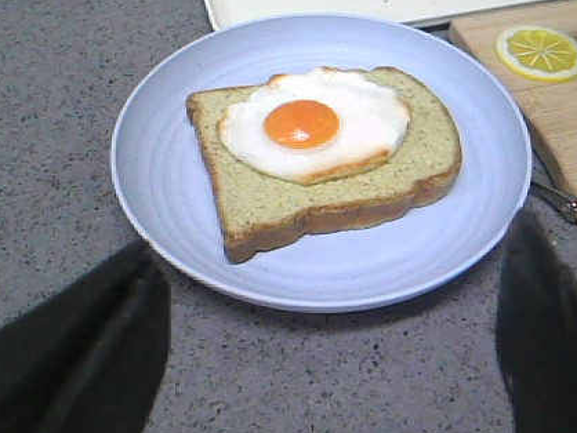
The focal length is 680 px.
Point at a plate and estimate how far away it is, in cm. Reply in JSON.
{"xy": [345, 270], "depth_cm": 33.2}
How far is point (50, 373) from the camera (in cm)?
7.6
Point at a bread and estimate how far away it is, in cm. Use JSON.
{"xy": [267, 211], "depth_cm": 33.2}
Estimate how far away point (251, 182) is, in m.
0.34
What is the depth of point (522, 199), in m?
0.34
